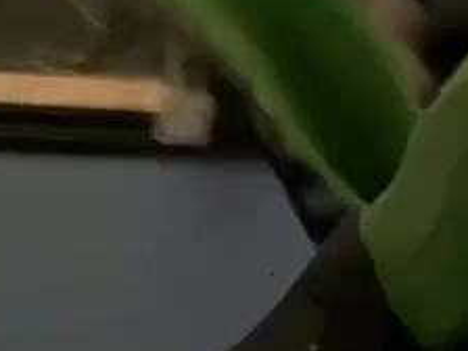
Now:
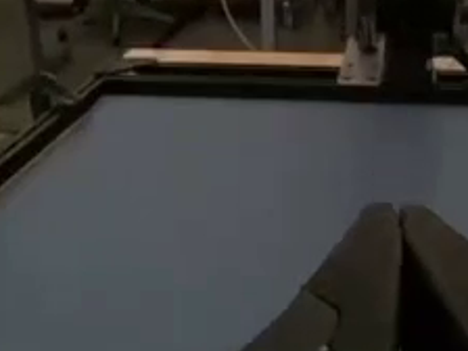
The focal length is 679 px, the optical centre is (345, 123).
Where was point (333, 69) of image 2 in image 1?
[152, 113]
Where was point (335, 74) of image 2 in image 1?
[154, 119]
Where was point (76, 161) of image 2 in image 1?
out of view
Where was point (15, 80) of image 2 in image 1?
out of view
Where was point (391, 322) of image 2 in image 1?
on the gripper
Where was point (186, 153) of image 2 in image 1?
out of view
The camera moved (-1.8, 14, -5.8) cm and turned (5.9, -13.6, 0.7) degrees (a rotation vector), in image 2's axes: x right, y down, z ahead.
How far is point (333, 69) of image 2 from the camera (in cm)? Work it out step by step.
In image 1: (152, 113)
Lens distortion: small
Without the rotation = (152, 113) rotated by (-5.9, 13.6, -0.7) degrees = (318, 184)
Shift in y = 184 - 69 = 115 px
Pixels from centre = 184 - 123 = 61 px
Depth = (focal length · move down - pixels from centre · move ahead) / shift = (679 · 14 - 61 · (-5.8)) / 115 = (9506 - (-353.8)) / 115 = 9859.8 / 115 = 85.7 cm
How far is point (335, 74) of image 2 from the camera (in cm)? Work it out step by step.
In image 1: (154, 119)
Lens distortion: small
Without the rotation = (154, 119) rotated by (-5.9, 13.6, -0.7) degrees = (320, 190)
Shift in y = 190 - 74 = 116 px
Pixels from centre = 190 - 123 = 67 px
Depth = (focal length · move down - pixels from centre · move ahead) / shift = (679 · 14 - 67 · (-5.8)) / 116 = (9506 - (-388.6)) / 116 = 9894.6 / 116 = 85.3 cm
